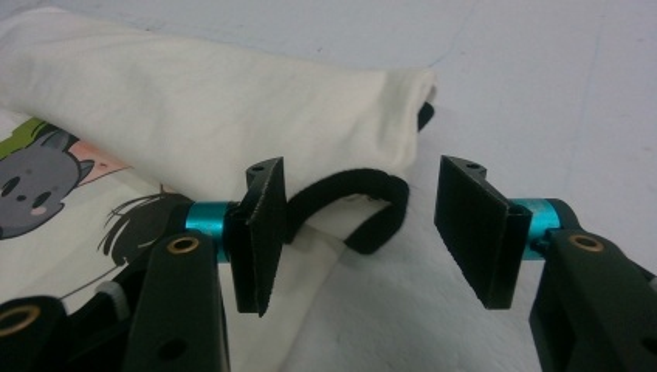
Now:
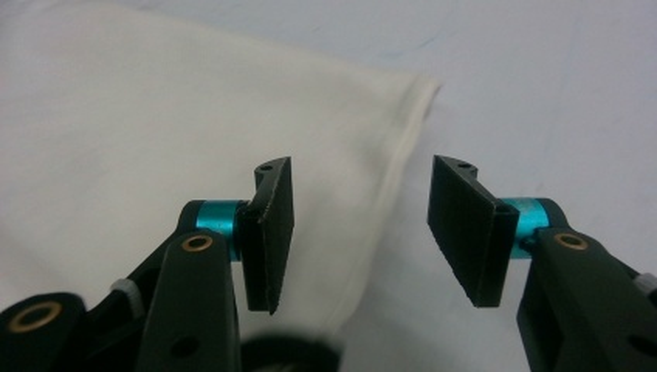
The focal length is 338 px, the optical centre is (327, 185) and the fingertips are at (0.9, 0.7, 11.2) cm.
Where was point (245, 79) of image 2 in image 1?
[242, 90]
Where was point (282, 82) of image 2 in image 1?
[280, 93]
